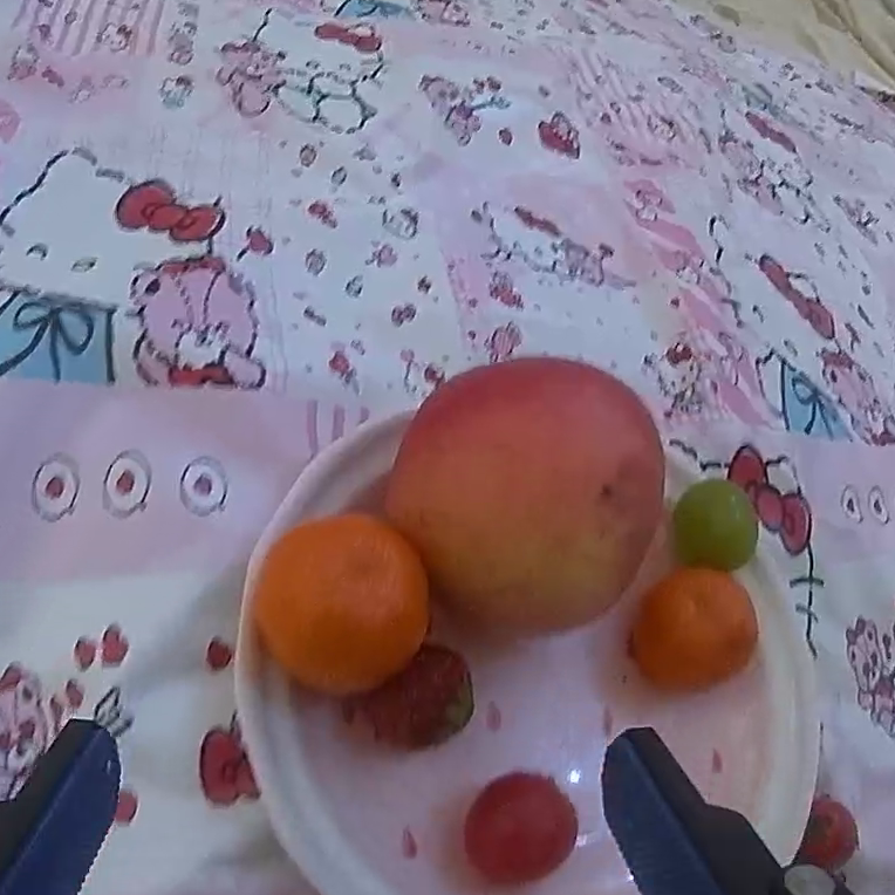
If the photo were cut vertically halfway between the small round red fruit at (x=519, y=824) and the orange at (x=343, y=596), would the orange at (x=343, y=596) be on the left or right piece?
left
Keeping the orange at (x=343, y=596) visible while masking the small round red fruit at (x=519, y=824), from which side of the image should a card slide in: right or left?
right
